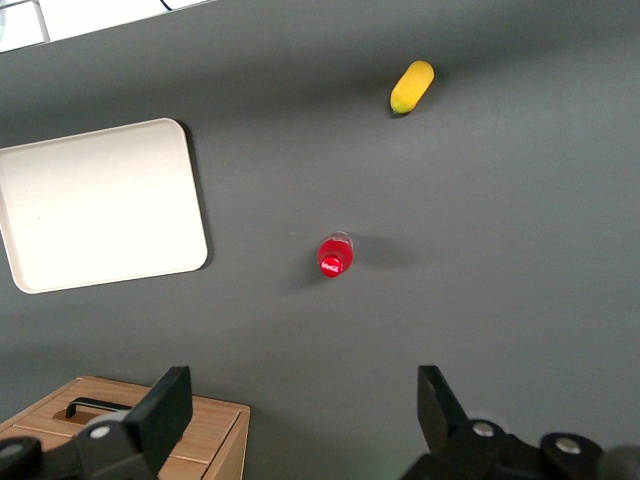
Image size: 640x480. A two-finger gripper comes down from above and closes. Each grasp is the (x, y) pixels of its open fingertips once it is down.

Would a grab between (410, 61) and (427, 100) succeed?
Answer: Yes

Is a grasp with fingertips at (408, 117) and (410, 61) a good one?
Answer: Yes

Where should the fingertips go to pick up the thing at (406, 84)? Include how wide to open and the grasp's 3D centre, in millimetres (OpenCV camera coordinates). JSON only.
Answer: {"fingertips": [[394, 78], [426, 100]], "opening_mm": 62, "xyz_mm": [135, -239, 607]}

